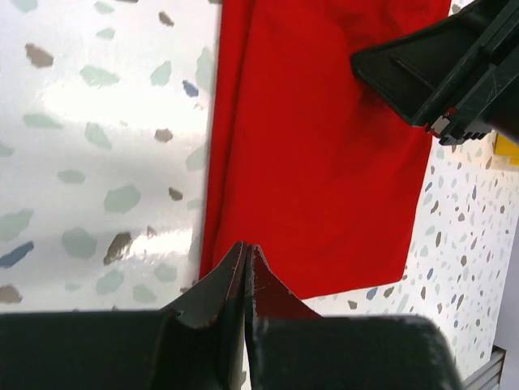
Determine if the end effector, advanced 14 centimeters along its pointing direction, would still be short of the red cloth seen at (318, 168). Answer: No.
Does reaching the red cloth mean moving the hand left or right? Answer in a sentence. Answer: To reach the red cloth, the hand has to go right.
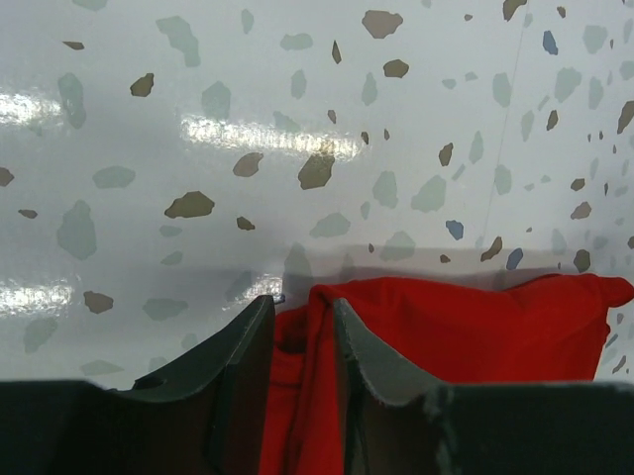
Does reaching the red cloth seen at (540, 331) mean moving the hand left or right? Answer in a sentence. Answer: To reach the red cloth, the hand has to go right.
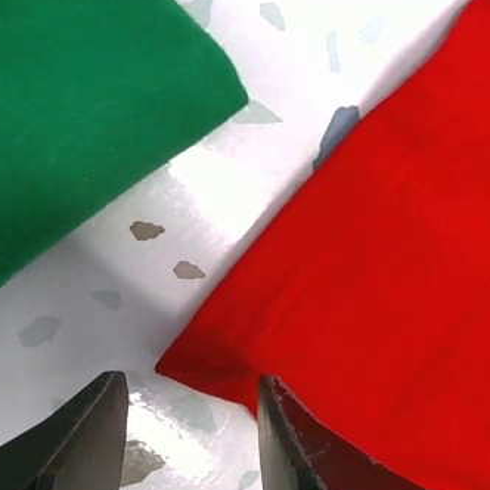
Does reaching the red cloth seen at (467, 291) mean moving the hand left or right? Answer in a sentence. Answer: To reach the red cloth, the hand has to go right.
